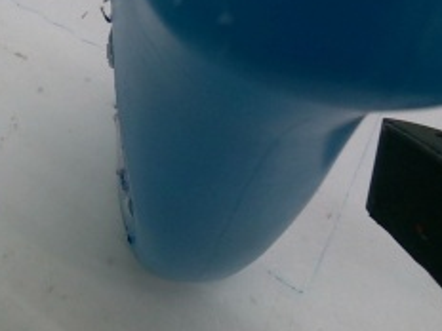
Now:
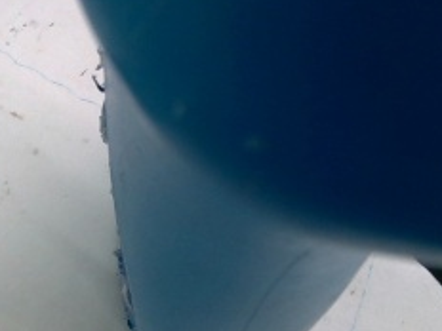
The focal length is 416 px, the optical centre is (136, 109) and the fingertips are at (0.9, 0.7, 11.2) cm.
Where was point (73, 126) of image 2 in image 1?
[75, 66]
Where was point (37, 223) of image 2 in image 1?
[43, 155]
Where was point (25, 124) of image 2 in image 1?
[29, 64]
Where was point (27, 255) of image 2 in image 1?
[36, 182]
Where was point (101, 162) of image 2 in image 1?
[103, 99]
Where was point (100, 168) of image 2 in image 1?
[101, 103]
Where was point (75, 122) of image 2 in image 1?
[77, 63]
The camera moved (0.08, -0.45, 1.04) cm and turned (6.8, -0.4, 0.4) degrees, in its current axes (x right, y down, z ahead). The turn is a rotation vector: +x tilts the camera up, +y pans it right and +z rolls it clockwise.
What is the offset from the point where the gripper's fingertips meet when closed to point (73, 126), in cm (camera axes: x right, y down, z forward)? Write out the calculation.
Same point in image 1: (75, 66)
Lens distortion: small
Without the rotation = (75, 66) rotated by (-6.8, 0.4, -0.4) degrees = (78, 116)
Parallax in y = 116 - 126 = -10 px
Pixels from centre = 116 - 109 = 7 px
Depth = (focal length · move down - pixels from centre · move ahead) / parallax = (416 · (-0.45) - 7 · 1.04) / (-10) = (-187.2 - 7.28) / (-10) = -194.48 / (-10) = 19.4 cm
Right of the camera = (x - centre x) · depth / focal length = (73 - 136) · 19.4 / 416 = -2.9 cm
Down from the camera = (y - centre y) · depth / focal length = (126 - 109) · 19.4 / 416 = 0.8 cm
From the fingertips = (right, down, depth) - fingertips = (-2.9, 0.8, 19.4) - (0.9, 0.7, 11.2) = (-3.8, 0.1, 8.2) cm
Would closing now pinch that exact spot? no
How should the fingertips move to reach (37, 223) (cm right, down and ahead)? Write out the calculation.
Same point in image 1: (43, 155)
Lens distortion: small
Without the rotation = (43, 155) rotated by (-6.8, 0.4, -0.4) degrees = (45, 206)
Parallax in y = 206 - 223 = -17 px
Pixels from centre = 206 - 109 = 97 px
Depth = (focal length · move down - pixels from centre · move ahead) / parallax = (416 · (-0.45) - 97 · 1.04) / (-17) = (-187.2 - 100.88) / (-17) = -288.08 / (-17) = 16.9 cm
Right of the camera = (x - centre x) · depth / focal length = (37 - 136) · 16.9 / 416 = -4.0 cm
Down from the camera = (y - centre y) · depth / focal length = (223 - 109) · 16.9 / 416 = 4.6 cm
From the fingertips = (right, down, depth) - fingertips = (-4.0, 4.6, 16.9) - (0.9, 0.7, 11.2) = (-4.9, 3.9, 5.7) cm
Would closing now pinch that exact spot? no
